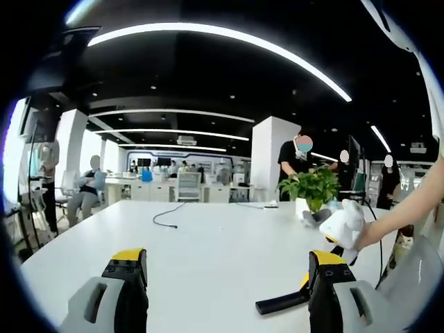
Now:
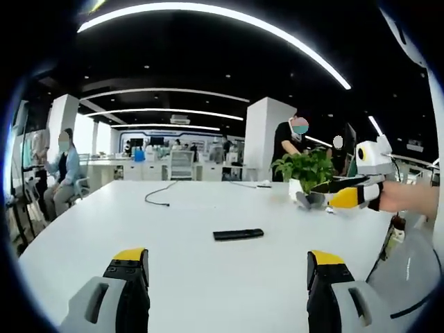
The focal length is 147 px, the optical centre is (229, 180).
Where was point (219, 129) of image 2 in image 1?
[225, 150]
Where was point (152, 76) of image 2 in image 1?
[158, 97]
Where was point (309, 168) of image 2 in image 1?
[315, 186]
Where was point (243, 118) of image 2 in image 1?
[249, 139]
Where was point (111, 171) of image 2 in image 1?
[118, 189]
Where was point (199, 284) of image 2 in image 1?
[205, 302]
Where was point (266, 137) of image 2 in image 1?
[272, 156]
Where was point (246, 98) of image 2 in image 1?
[251, 119]
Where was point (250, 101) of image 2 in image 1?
[255, 121]
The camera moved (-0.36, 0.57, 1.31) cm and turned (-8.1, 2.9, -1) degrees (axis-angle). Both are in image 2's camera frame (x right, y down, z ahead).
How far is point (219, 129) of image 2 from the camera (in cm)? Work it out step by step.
In image 1: (225, 150)
Lens distortion: small
Without the rotation = (225, 150) rotated by (8.1, -2.9, 1) degrees = (218, 127)
Disparity in y = 127 − 129 = -2 px, too small to triangulate
Estimated depth ≈ 548.1 cm
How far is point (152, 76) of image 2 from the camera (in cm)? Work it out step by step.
In image 1: (158, 97)
Lens distortion: too large to triangulate
Estimated depth ≈ 217.2 cm
